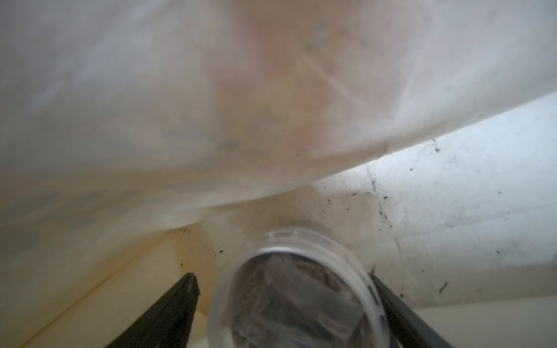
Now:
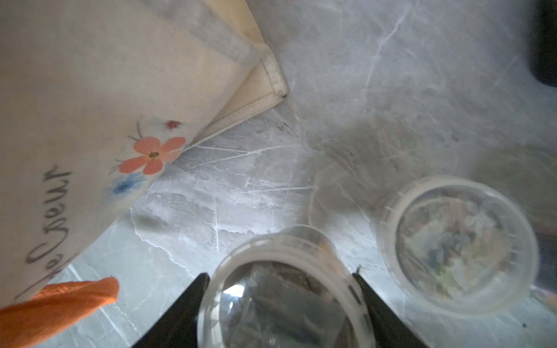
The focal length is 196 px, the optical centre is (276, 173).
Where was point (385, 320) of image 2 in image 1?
on the gripper
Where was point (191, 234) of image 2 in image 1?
out of view
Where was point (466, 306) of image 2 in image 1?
out of view
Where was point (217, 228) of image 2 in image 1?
out of view
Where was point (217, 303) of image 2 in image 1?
moved
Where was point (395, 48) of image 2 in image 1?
out of view
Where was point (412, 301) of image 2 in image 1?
out of view
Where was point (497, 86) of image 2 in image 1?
out of view
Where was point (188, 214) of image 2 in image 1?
out of view
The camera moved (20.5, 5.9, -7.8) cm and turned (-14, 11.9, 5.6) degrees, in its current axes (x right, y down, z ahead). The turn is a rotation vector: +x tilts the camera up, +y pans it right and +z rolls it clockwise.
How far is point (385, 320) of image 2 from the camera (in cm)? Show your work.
Same point in image 1: it moves with the camera, so can't triangulate
Estimated depth: about 6.5 cm
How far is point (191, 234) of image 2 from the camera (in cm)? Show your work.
Same point in image 1: out of view, so can't triangulate
Estimated depth: about 20.3 cm
